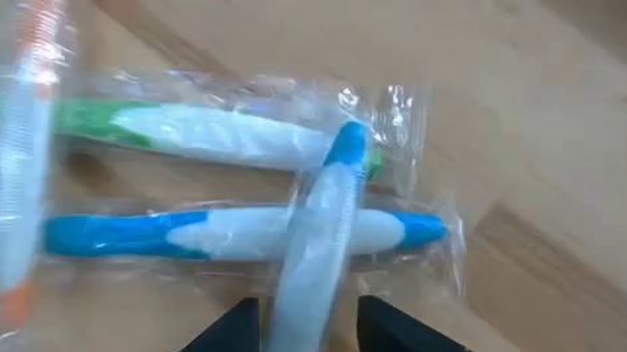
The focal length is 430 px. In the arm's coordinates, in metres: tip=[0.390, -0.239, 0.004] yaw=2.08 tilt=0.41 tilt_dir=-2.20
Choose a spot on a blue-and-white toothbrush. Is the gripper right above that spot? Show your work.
Blue-and-white toothbrush: pixel (312, 245)
Spot straight below the gripper: (316, 311)
Error right in the image ≈ 0.000 m
Error up in the image ≈ 0.016 m
Image right, in the arm's axes = (cos(yaw), sin(yaw)) = (cos(2.08), sin(2.08)) = (-0.487, 0.873)
Image up, in the arm's axes = (-sin(yaw), cos(yaw)) = (-0.873, -0.487)
Move = error right × image right + error up × image up = 0.000 × (-0.487, 0.873) + 0.016 × (-0.873, -0.487) = (-0.014, -0.008) m
Goal = tip + move = (0.390, -0.239) + (-0.014, -0.008) = (0.376, -0.247) m
Length of the move = √((-0.014)² + (-0.008)²) = 0.016 m
Lined up (within 0.02 m)? 0.016 < 0.02, so yes
